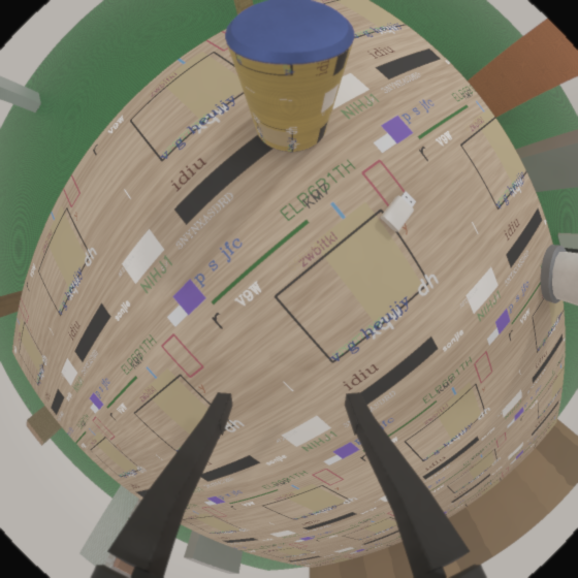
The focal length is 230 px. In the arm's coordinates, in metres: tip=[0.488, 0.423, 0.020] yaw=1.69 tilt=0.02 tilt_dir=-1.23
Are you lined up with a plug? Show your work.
Plug: at (398, 212)
Spot straight below the gripper: (290, 353)
Error right in the image ≈ 0.097 m
Error up in the image ≈ 0.134 m
Image right, in the arm's axes = (cos(yaw), sin(yaw)) = (cos(1.69), sin(1.69)) = (-0.119, 0.993)
Image up, in the arm's axes = (-sin(yaw), cos(yaw)) = (-0.993, -0.119)
Move = error right · image right + error up · image up = 0.097 · (-0.119, 0.993) + 0.134 · (-0.993, -0.119) = (-0.145, 0.080) m
New position = tip + move = (0.488, 0.423) + (-0.145, 0.080) = (0.343, 0.503) m
Length of the move = √((-0.145)² + 0.080²) = 0.166 m
Lined up (within 0.02 m)? 0.166 ≥ 0.02, so no
